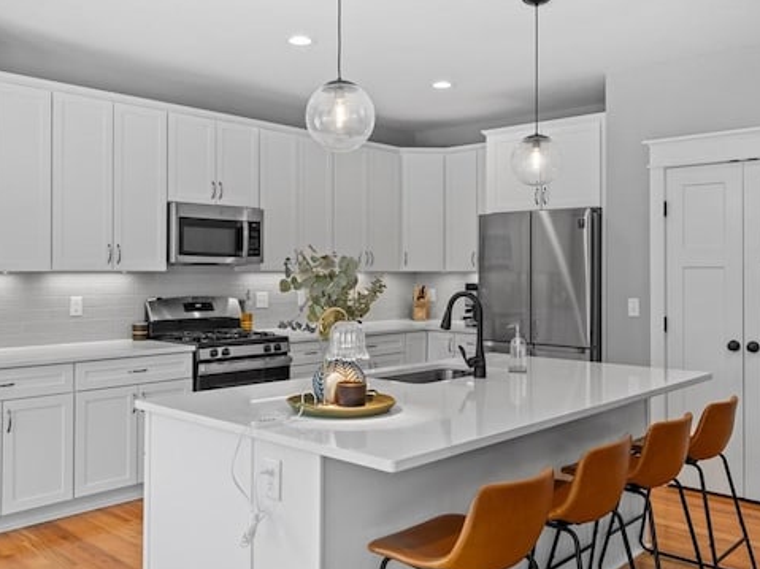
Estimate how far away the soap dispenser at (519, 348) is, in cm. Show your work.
Edges: (518, 323), (516, 372)
True size ≈ 23.5 cm
Size in the image = √((518 - 516)² + (372 - 323)²) = 49 px
Focal length ≈ 770 px
Distance from the camera = focal length × true size / size in the image = 770 × 23.5 / 49 = 369.3 cm
